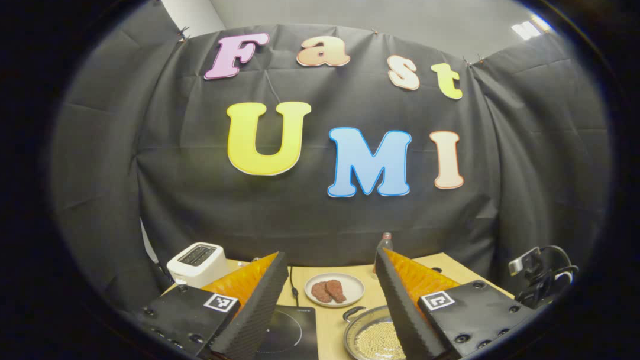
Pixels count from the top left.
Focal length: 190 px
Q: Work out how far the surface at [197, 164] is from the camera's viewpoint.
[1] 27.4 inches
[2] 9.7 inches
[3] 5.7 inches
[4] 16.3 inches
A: 1
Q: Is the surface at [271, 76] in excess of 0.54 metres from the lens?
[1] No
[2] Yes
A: 2
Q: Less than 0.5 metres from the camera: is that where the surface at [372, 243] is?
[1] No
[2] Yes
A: 1
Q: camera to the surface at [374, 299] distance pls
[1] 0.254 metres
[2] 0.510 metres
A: 2
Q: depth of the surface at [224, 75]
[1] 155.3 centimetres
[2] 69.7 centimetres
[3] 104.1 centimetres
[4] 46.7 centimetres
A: 2
